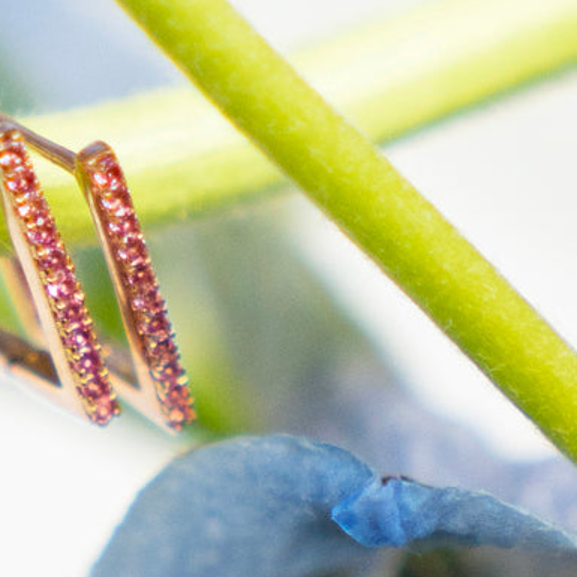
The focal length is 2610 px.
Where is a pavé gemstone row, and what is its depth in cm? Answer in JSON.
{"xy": [54, 273], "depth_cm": 9.8}
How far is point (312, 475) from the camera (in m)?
0.10
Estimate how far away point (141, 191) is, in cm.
10.1
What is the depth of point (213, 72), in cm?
8.6
